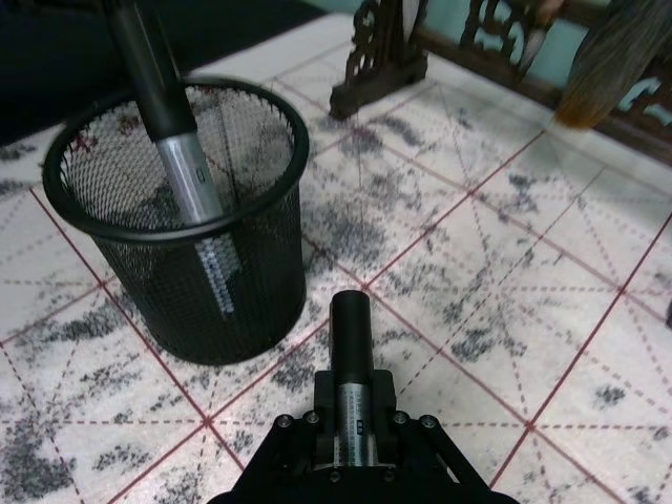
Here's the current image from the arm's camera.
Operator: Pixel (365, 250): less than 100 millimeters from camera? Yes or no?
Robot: No.
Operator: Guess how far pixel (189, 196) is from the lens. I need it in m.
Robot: 0.154 meters.
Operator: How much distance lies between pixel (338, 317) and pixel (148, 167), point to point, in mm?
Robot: 108 millimeters.
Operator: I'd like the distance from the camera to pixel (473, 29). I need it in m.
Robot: 0.256 meters.
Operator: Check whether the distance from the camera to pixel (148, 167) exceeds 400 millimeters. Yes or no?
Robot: No.
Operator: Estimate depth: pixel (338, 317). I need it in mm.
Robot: 170 millimeters.
